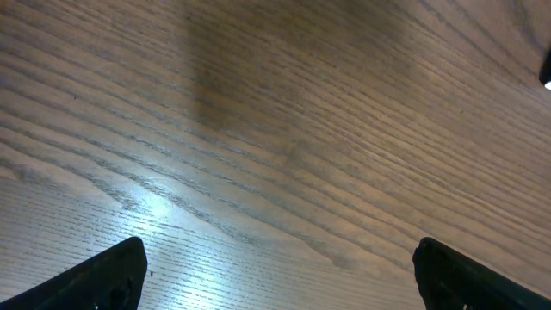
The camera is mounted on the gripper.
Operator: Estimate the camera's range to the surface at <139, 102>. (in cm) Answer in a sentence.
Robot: The depth is 17.3cm.
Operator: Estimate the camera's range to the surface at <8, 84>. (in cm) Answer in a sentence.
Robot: The depth is 15.8cm.
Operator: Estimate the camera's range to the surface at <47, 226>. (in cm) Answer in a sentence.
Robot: The depth is 17.7cm.
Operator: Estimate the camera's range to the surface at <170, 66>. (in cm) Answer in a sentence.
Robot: The depth is 17.3cm.
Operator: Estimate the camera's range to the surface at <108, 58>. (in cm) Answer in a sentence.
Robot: The depth is 16.5cm.
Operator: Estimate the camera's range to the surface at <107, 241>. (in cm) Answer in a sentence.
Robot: The depth is 18.6cm.
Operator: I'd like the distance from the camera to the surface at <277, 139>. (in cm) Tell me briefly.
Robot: Looks like 19.5cm.
